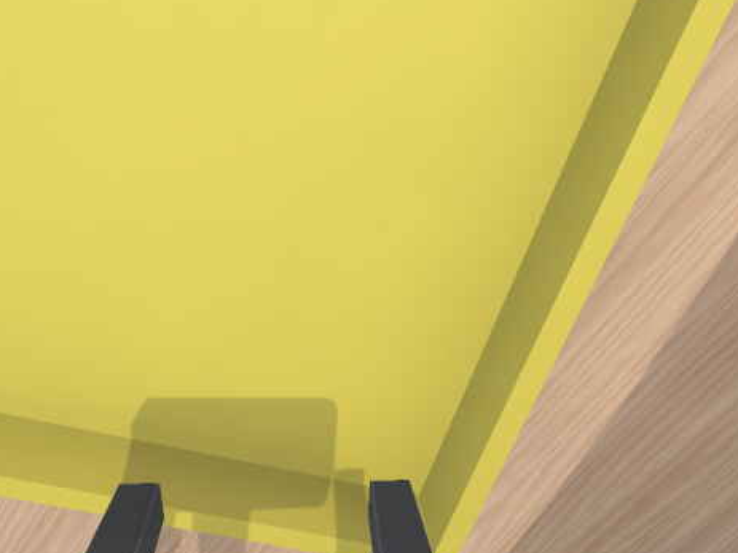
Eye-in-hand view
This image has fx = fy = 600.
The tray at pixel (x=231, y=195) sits 159 mm from the camera.
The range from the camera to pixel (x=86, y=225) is 158 mm.
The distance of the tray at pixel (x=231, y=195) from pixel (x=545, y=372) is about 95 mm.
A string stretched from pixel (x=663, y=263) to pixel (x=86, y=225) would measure 165 mm.
